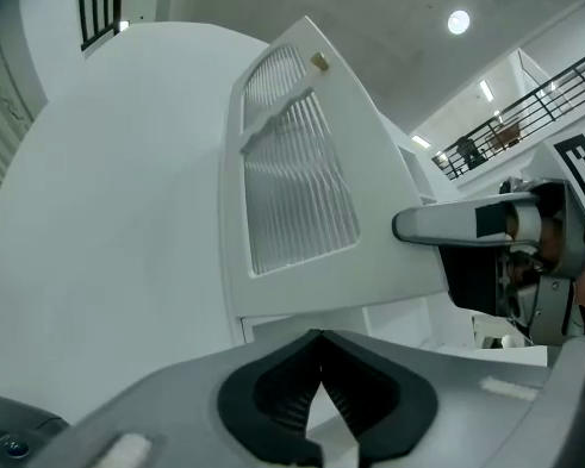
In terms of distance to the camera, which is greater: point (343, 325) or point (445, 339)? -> point (445, 339)
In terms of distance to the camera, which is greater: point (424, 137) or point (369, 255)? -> point (424, 137)
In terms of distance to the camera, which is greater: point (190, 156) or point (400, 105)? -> point (400, 105)
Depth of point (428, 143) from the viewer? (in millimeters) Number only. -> 4496
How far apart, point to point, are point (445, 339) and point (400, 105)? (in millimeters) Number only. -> 5769
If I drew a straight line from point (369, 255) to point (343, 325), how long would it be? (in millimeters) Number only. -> 391
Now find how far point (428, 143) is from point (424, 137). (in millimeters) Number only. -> 225
